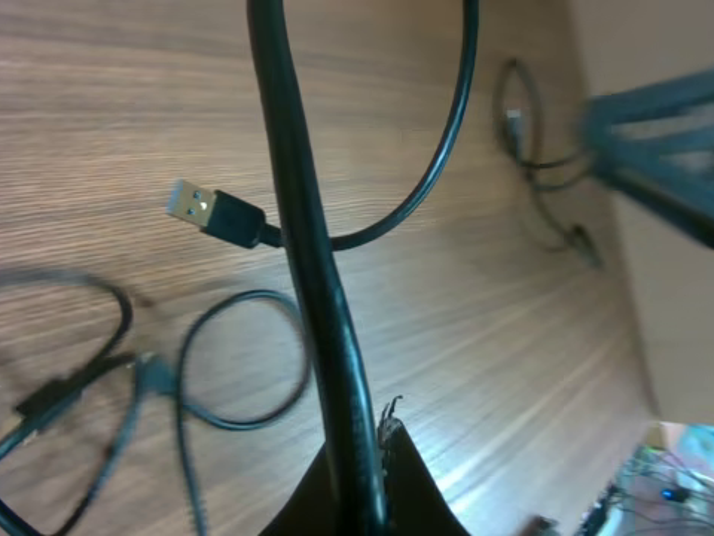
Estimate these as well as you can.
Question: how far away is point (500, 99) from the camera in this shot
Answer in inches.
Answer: 23 inches

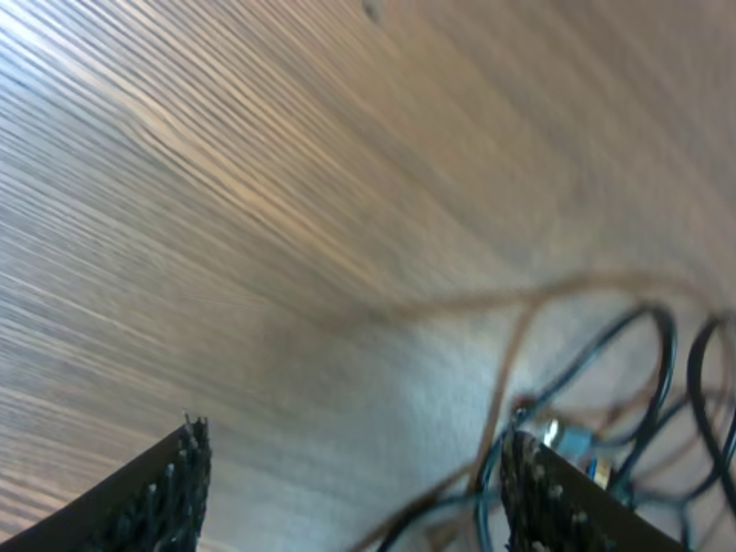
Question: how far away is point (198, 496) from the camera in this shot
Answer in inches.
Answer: 3 inches

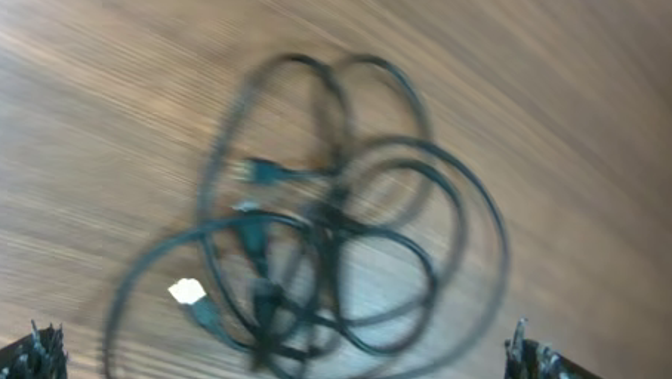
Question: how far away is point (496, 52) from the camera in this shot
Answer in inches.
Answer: 17 inches

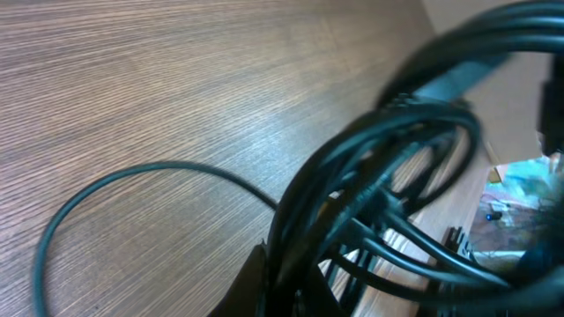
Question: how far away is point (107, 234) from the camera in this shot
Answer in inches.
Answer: 8 inches

